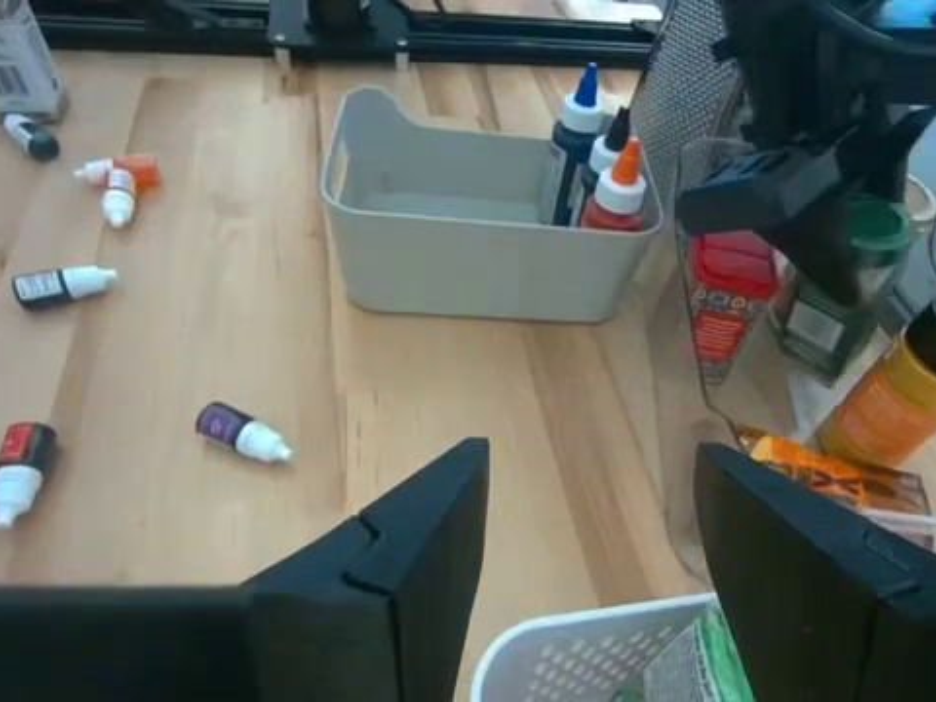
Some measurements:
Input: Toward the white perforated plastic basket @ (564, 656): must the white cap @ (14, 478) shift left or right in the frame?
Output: right
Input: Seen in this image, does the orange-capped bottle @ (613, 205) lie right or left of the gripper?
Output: right
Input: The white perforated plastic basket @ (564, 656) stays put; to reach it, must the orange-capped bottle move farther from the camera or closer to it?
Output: closer
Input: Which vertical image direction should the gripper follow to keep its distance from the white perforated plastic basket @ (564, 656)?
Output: up
